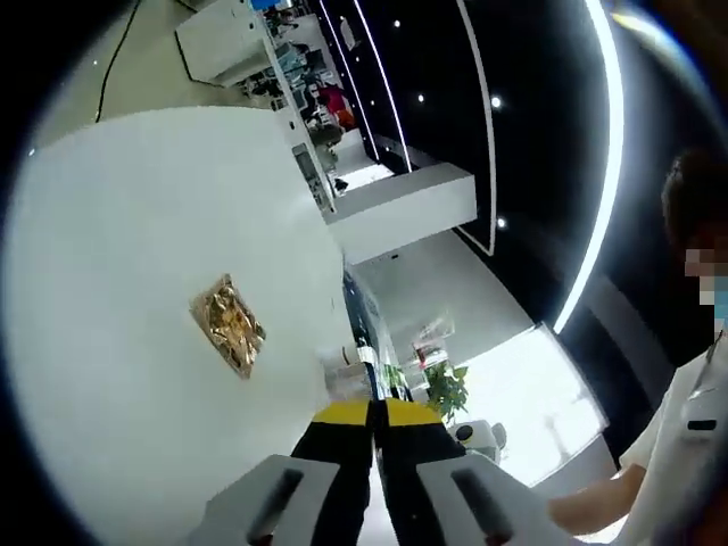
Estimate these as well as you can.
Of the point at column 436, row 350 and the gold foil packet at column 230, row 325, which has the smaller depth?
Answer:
the gold foil packet at column 230, row 325
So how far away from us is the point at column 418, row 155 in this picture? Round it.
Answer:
4.1m
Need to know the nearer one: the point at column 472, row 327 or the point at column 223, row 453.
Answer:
the point at column 223, row 453
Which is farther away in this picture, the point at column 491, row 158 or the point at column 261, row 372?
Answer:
the point at column 491, row 158
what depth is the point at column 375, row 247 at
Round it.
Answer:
3.0m
